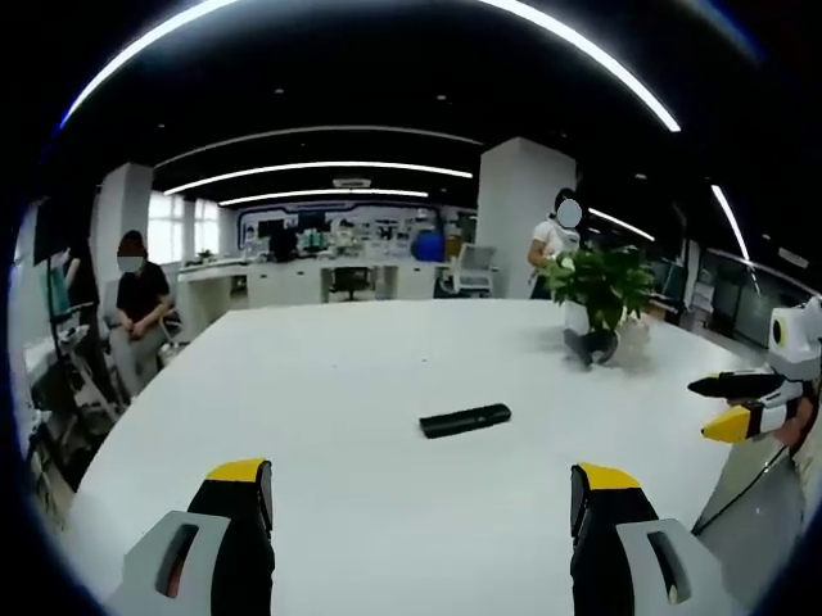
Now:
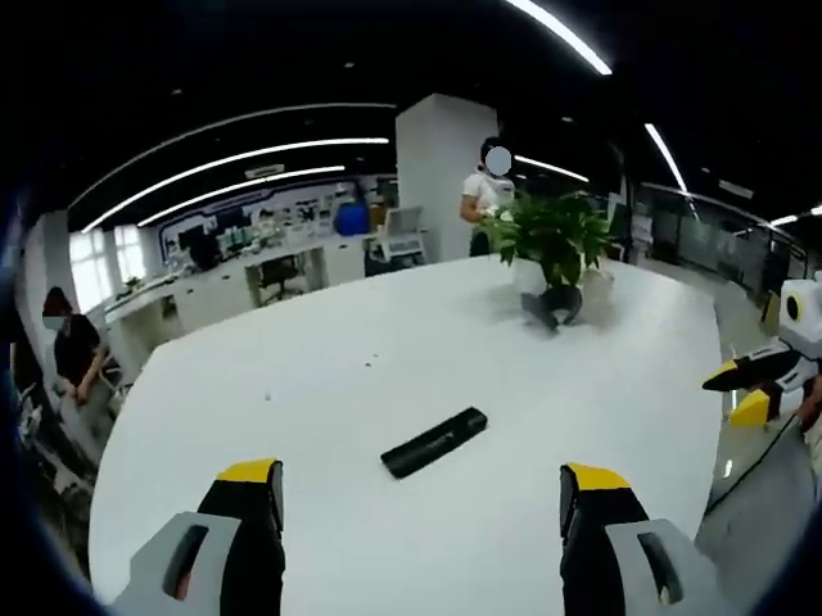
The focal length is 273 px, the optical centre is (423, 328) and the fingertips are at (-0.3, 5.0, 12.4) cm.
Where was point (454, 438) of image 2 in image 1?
[481, 421]
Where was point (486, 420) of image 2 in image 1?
[510, 415]
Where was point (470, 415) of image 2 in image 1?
[498, 408]
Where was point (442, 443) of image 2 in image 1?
[471, 423]
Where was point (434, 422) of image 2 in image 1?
[468, 409]
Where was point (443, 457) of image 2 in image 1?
[470, 432]
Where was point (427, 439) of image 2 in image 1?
[460, 417]
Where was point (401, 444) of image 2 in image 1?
[438, 415]
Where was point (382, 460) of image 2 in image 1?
[419, 422]
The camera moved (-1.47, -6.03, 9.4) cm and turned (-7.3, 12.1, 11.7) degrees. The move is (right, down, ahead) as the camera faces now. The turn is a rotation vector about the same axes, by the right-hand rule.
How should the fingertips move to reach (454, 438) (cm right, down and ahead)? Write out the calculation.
In image 1: (481, 421)
Lens distortion: small
Corrected for the turn = (481, 421) rotated by (7.3, -12.1, -11.7) degrees = (435, 375)
Shift in y = 375 − 438 = -63 px
Pixels from centre = 375 − 328 = 47 px
Depth = (focal length × move down − pixels from centre × move ahead) / shift = (273 × (-6.03) − 47 × 9.4) / (-63) = (-1646.19 − 441.8) / (-63) = -2087.99 / (-63) = 33.1 cm
Right of the camera ≈ 3.9 cm
Down from the camera ≈ 14.3 cm
Offset = (right, down, depth) − fingertips = (3.9, 14.3, 33.1) − (-0.3, 5.0, 12.4) = (4.2, 9.3, 20.7) cm
Would the fingertips close on that exact spot? no
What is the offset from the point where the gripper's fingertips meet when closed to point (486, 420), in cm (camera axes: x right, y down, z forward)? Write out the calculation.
In image 1: (510, 415)
Lens distortion: small
Corrected for the turn = (510, 415) rotated by (7.3, -12.1, -11.7) degrees = (460, 363)
Shift in y = 363 − 420 = -57 px
Pixels from centre = 363 − 328 = 35 px
Depth = (focal length × move down − pixels from centre × move ahead) / shift = (273 × (-6.03) − 35 × 9.4) / (-57) = (-1646.19 − 329) / (-57) = -1975.19 / (-57) = 34.7 cm
Right of the camera ≈ 8.4 cm
Down from the camera ≈ 12.5 cm
Offset = (right, down, depth) − fingertips = (8.4, 12.5, 34.7) − (-0.3, 5.0, 12.4) = (8.7, 7.5, 22.3) cm
Would the fingertips close on that exact spot? no
